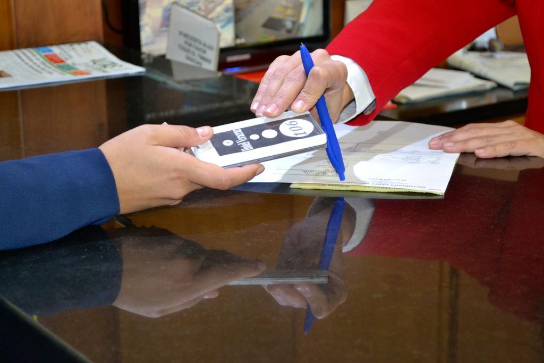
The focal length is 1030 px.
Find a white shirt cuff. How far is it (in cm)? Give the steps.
Position in the image: (357, 90)
Edge pixels: (350, 58), (360, 112)
Apparent size = √((360 - 350)² + (112 - 58)²) = 55 px
Physical size ≈ 6.0 cm
Depth = focal length × physical size / apparent size = 1030 × 6.0 / 55 = 112.4 cm
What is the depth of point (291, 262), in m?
0.82
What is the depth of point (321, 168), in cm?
100.5
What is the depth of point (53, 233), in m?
0.85
